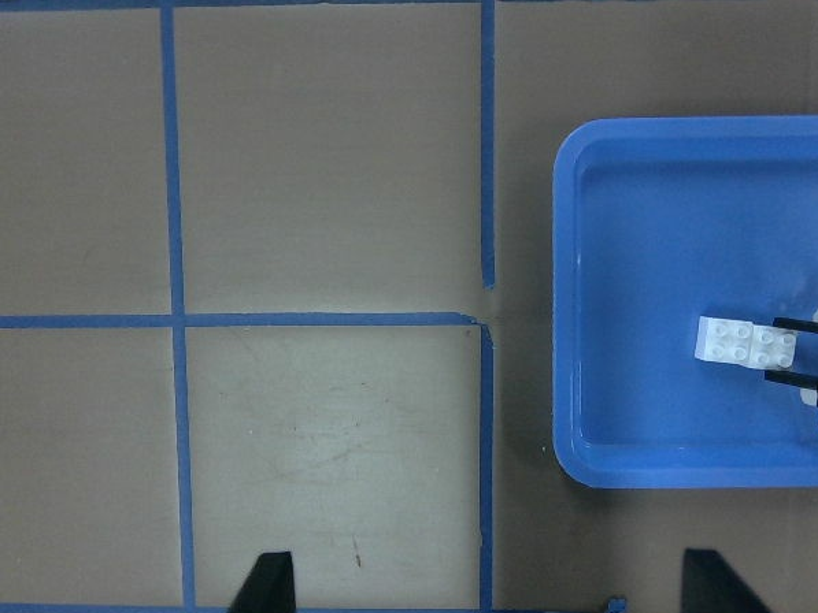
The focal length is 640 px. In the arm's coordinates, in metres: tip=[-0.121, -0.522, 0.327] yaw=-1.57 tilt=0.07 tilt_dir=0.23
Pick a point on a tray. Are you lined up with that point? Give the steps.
Tray: pixel (569, 272)
Spot straight below the gripper: (468, 383)
Offset right in the picture ≈ 0.072 m
Offset up in the picture ≈ 0.083 m
Picture right, in the arm's axes = (cos(yaw), sin(yaw)) = (cos(-1.57), sin(-1.57)) = (0.001, -1.000)
Picture up, in the arm's axes = (-sin(yaw), cos(yaw)) = (1.000, 0.001)
Move = offset right * picture right + offset up * picture up = 0.072 * (0.001, -1.000) + 0.083 * (1.000, 0.001) = (0.083, -0.072) m
New position = tip + move = (-0.121, -0.522) + (0.083, -0.072) = (-0.038, -0.594) m
Length of the move = sqrt(0.083^2 + (-0.072)^2) = 0.110 m
Lined up (within 0.02 m)? 0.110 >= 0.02, so no
